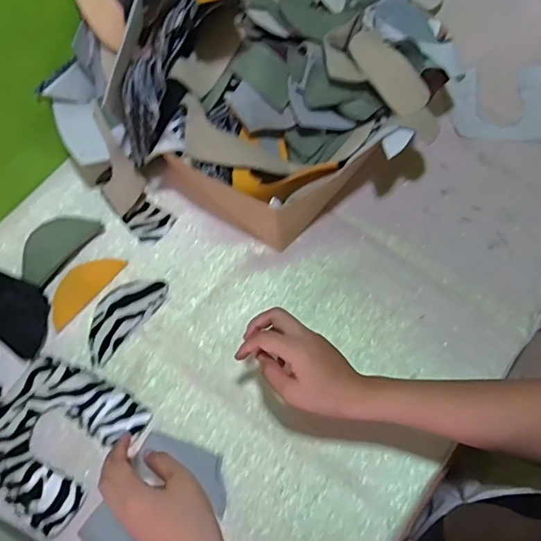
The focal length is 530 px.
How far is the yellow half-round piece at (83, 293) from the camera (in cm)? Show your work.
Opposite edges: (55, 330), (125, 260)
Actual size ≈ 12.1 cm
Size in the image = sqrt((125 - 55)^2 + (330 - 260)^2) = 99 px
Depth = focal length * actual size / size in the image = 530 * 12.1 / 99 = 64.8 cm
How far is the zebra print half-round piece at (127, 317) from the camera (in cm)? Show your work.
Opposite edges: (167, 283), (91, 362)
Actual size ≈ 12.9 cm
Size in the image = sqrt((167 - 91)^2 + (362 - 283)^2) = 110 px
Depth = focal length * actual size / size in the image = 530 * 12.9 / 110 = 62.2 cm
